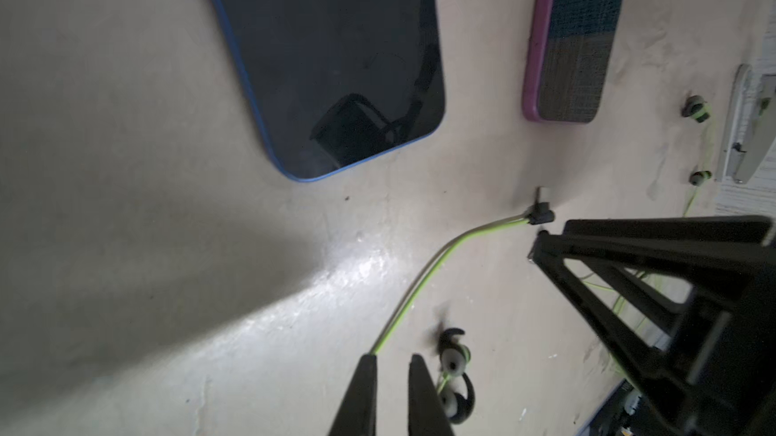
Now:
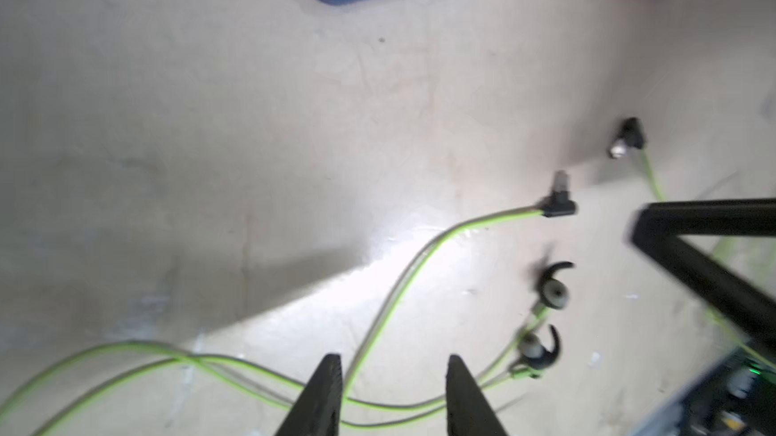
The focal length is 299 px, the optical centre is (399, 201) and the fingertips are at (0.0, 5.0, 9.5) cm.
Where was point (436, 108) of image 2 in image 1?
[394, 242]
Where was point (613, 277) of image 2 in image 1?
[538, 341]
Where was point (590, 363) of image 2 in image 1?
[520, 418]
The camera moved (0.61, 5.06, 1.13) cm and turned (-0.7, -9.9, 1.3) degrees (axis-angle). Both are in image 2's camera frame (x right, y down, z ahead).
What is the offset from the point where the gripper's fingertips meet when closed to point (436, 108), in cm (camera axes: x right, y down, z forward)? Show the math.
Same point in image 1: (394, 242)
Lens distortion: small
Corrected for the turn = (394, 242) rotated by (0.7, 9.9, -1.3) degrees = (447, 238)
Disparity in y = 238 − 108 = 130 px
Pixels from centre = 238 − 201 = 37 px
Depth = (focal length × move down − pixels from centre × move ahead) ÷ disparity = (299 × 5.06 − 37 × 1.13) ÷ 130 = (1512.94 − 41.81) ÷ 130 = 1471.13 ÷ 130 = 11.3 cm
Right of the camera ≈ 1.4 cm
Down from the camera ≈ -3.3 cm
From the fingertips = (right, down, depth) − fingertips = (1.4, -3.3, 11.3) − (0.0, 5.0, 9.5) = (1.4, -8.3, 1.8) cm
Between the fingers? no
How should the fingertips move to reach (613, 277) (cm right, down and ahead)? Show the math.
Same point in image 1: (538, 341)
Lens distortion: small
Corrected for the turn = (538, 341) rotated by (0.7, 9.9, -1.3) degrees = (610, 347)
Disparity in y = 347 − 277 = 70 px
Pixels from centre = 347 − 201 = 146 px
Depth = (focal length × move down − pixels from centre × move ahead) ÷ disparity = (299 × 5.06 − 146 × 1.13) ÷ 70 = (1512.94 − 164.98) ÷ 70 = 1347.96 ÷ 70 = 19.3 cm
Right of the camera ≈ 13.9 cm
Down from the camera ≈ 4.5 cm
From the fingertips = (right, down, depth) − fingertips = (13.9, 4.5, 19.3) − (0.0, 5.0, 9.5) = (13.9, -0.5, 9.8) cm
Between the fingers? no
